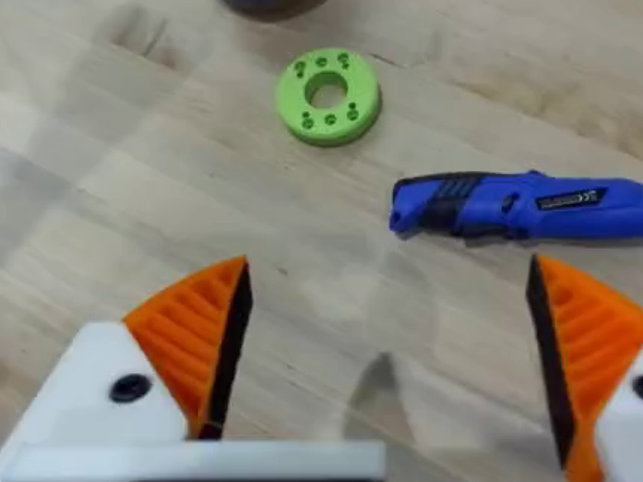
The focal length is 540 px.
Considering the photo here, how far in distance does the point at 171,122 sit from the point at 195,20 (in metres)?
0.111

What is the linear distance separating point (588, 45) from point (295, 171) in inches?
10.90

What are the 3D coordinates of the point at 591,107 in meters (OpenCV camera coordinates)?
(0.225, -0.112, 0.434)

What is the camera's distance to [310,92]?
478 millimetres

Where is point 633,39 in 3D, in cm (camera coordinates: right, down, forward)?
(26.8, -17.4, 44.4)

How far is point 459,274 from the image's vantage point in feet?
1.369

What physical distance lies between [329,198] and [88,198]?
21.7 centimetres

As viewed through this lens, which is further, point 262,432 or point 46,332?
point 46,332

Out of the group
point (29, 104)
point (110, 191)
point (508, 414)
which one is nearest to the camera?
point (508, 414)

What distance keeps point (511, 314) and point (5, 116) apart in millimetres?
499

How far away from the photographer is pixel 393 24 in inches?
19.55

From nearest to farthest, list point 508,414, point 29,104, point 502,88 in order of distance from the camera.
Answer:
1. point 508,414
2. point 502,88
3. point 29,104

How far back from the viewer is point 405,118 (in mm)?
466

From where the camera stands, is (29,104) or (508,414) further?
(29,104)

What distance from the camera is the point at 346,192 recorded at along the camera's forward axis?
457 millimetres

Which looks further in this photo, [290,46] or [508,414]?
[290,46]

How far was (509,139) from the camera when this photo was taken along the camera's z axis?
44.1cm

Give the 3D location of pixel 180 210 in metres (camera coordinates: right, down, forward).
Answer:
(-0.120, -0.026, 0.485)

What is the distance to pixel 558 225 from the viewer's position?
379 millimetres

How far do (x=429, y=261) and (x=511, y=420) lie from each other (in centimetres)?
13.2

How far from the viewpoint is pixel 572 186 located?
37.9 cm

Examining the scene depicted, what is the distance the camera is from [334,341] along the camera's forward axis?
423 millimetres

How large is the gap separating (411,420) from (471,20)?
1.149 feet
